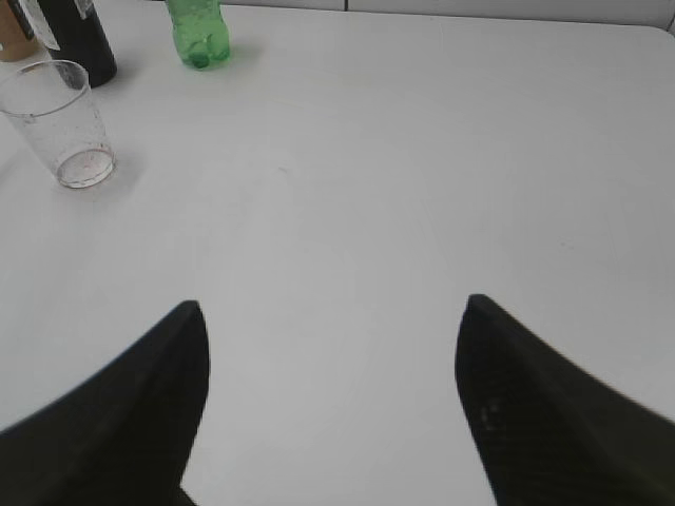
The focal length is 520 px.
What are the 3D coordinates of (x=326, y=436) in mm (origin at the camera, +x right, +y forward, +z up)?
(-8, 326, -127)

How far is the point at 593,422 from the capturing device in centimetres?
7.3

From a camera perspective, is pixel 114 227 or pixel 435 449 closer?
pixel 435 449

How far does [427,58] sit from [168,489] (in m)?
0.56

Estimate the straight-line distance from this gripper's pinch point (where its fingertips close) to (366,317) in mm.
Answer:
260

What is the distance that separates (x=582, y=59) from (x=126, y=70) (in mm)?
505

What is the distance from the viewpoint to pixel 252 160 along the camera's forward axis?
487 millimetres

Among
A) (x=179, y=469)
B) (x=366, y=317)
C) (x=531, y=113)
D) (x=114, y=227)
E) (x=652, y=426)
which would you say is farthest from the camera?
(x=531, y=113)

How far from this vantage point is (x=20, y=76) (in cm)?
44.4

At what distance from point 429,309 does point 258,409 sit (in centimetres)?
13.9

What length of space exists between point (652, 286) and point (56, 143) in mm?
477

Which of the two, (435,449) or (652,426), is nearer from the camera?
(652,426)

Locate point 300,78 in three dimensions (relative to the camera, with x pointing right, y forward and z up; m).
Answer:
(-0.043, 0.567, 0.170)

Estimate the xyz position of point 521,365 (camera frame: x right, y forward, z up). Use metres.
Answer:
(0.031, 0.090, -0.023)

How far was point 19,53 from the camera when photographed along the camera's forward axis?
605 millimetres

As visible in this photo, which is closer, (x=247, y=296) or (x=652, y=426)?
(x=652, y=426)

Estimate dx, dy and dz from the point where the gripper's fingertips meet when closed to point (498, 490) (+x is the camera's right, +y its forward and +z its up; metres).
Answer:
(0.032, -0.019, -0.025)

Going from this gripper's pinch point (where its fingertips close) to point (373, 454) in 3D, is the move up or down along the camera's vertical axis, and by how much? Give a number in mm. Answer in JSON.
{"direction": "down", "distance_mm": 110}

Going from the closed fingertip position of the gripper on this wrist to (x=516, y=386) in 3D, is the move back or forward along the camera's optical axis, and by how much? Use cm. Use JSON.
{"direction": "back", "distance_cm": 2.9}

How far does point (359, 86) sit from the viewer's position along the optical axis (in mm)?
553

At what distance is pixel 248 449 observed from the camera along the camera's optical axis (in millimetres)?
323

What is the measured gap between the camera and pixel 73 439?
6.8 centimetres

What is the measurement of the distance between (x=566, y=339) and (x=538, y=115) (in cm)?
24.7

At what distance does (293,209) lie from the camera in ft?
1.47

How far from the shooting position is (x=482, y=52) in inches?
23.00

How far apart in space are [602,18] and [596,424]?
0.67m

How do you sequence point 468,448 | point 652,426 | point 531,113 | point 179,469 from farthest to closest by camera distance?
point 531,113 > point 468,448 > point 179,469 > point 652,426
